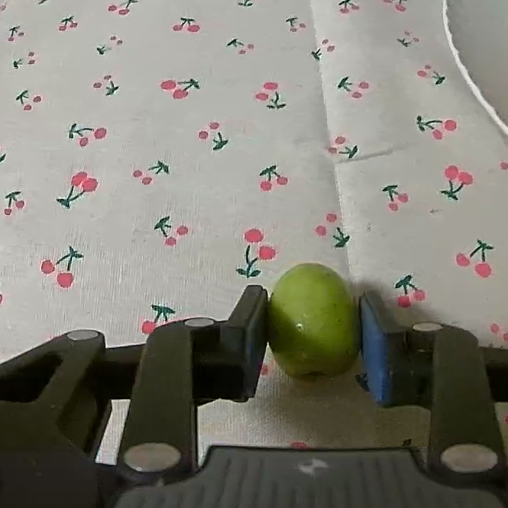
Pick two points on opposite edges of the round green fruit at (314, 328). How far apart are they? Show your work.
Real size ~ 3.1 cm
Opposite edges: (314, 263), (314, 377)
Size in pixels = 377 - 263 = 114 px
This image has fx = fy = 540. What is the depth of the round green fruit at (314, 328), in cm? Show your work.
Distance = focal length * real size / size in pixels = 540 * 3.1 / 114 = 14.7 cm
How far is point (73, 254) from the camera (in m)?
0.180
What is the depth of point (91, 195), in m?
0.196
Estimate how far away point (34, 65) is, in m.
0.238
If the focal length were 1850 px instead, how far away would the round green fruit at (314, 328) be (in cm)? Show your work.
Distance = focal length * real size / size in pixels = 1850 * 3.1 / 114 = 50.3 cm
